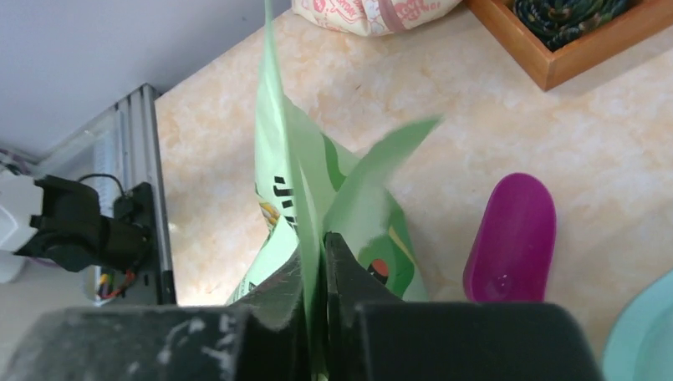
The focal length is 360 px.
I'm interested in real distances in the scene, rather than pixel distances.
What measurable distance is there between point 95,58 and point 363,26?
1.491 feet

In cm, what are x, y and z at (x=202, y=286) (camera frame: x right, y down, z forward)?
(-16.3, 11.7, 43.8)

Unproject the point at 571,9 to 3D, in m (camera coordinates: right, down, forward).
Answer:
(0.202, -0.156, 0.308)

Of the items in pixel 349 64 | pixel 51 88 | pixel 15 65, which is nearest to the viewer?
pixel 349 64

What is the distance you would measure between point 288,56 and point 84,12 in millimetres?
304

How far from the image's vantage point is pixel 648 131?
0.308m

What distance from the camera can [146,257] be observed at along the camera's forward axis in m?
0.478

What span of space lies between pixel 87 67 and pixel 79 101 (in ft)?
0.257

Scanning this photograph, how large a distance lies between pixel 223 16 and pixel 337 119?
310mm

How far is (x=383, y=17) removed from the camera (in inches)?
15.27

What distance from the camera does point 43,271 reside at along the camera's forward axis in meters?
0.564

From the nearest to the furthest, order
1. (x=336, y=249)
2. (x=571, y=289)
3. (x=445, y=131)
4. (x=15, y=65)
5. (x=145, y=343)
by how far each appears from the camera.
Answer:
(x=145, y=343) < (x=336, y=249) < (x=571, y=289) < (x=445, y=131) < (x=15, y=65)

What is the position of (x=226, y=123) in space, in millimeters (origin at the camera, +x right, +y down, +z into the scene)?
(-160, -98, 523)

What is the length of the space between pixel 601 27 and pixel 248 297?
36.9 cm

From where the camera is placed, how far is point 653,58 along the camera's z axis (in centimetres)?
32.6

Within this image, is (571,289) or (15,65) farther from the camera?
(15,65)

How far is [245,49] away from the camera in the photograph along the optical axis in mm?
566

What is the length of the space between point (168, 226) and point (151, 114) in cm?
22.3

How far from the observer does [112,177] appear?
536mm

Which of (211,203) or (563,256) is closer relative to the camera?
(563,256)

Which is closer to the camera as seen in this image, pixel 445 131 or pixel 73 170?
pixel 445 131

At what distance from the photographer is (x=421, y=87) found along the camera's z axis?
413 mm

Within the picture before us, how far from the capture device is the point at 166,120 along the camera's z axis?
584 millimetres
